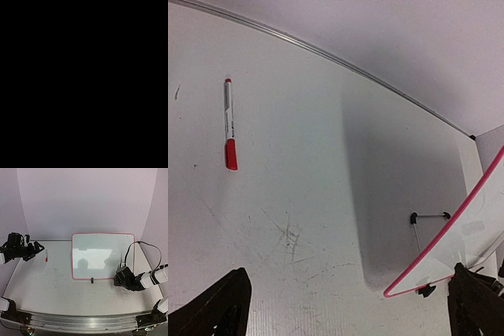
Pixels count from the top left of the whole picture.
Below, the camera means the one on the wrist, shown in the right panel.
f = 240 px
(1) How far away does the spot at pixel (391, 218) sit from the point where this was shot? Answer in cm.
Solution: 43.1 cm
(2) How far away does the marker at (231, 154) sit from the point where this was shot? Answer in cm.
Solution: 29.1 cm
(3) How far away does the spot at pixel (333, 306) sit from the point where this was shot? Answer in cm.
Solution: 30.9 cm
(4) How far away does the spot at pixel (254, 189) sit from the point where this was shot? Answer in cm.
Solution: 30.4 cm
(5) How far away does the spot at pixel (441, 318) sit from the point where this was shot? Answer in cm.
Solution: 42.8 cm
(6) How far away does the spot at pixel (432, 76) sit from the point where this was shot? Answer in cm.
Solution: 57.6 cm
